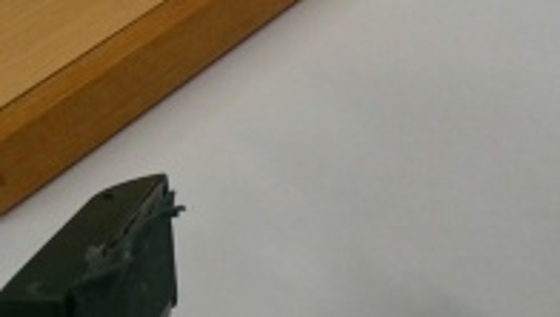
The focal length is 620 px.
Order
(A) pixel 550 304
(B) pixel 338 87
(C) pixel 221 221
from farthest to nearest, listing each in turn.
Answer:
(B) pixel 338 87
(C) pixel 221 221
(A) pixel 550 304

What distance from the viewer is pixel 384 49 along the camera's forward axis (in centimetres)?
17.9

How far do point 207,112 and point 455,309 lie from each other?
0.279 ft

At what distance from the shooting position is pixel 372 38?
18.2cm

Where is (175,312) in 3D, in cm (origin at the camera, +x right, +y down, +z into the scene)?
(-2.3, 3.4, 13.8)

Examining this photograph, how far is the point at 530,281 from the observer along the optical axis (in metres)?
0.130

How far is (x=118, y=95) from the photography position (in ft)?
0.538

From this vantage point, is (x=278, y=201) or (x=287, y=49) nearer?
(x=278, y=201)

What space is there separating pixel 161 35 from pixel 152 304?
0.093 metres

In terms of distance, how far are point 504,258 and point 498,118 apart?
1.62 inches

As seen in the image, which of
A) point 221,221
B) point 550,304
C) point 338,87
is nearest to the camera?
point 550,304

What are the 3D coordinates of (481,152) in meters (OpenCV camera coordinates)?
(0.051, -0.001, 0.153)

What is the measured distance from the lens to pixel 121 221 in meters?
0.084

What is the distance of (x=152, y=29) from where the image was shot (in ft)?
0.538

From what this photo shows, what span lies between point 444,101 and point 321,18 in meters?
0.049

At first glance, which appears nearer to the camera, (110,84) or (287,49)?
(110,84)

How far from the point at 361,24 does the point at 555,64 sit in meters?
0.057

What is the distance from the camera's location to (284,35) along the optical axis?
0.187 metres

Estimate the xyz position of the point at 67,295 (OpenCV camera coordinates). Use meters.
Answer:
(-0.022, 0.014, 0.066)

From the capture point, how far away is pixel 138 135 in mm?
172

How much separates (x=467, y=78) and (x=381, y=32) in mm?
30

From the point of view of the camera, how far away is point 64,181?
0.165 m

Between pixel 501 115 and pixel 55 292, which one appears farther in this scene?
pixel 501 115
